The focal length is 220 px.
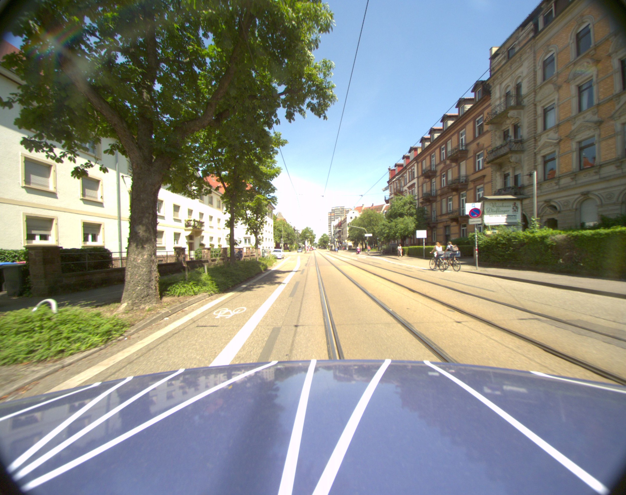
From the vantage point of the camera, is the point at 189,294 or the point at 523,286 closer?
the point at 189,294

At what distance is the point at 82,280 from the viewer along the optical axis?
822cm

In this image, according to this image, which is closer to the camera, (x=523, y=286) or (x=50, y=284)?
(x=50, y=284)

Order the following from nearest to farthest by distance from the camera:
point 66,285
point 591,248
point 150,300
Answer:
1. point 150,300
2. point 66,285
3. point 591,248

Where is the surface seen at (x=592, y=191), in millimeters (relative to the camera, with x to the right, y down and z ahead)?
(17250, -3615, 13615)

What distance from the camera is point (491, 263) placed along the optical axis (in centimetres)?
1400

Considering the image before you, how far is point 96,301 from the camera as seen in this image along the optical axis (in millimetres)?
7057

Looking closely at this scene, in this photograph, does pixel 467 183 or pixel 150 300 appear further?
pixel 467 183

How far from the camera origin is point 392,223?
102 ft

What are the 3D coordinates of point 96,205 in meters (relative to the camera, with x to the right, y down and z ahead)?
(-14.75, -3.01, 14.85)

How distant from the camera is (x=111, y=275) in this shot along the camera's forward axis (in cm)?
940

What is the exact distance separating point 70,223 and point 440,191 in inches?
1431

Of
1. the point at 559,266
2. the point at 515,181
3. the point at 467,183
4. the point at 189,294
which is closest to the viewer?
the point at 189,294

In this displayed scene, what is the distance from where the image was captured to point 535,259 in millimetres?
11285

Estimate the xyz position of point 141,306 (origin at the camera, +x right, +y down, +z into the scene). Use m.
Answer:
(-4.36, 1.41, 5.53)

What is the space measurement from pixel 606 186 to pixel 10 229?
3217cm

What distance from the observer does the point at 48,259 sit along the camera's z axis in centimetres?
717

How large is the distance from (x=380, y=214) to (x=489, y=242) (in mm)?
51843

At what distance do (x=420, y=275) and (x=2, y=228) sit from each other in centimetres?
2031

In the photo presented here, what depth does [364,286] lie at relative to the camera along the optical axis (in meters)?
8.58

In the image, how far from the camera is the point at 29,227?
37.8ft

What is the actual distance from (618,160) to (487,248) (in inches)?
311

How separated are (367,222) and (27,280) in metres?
66.5
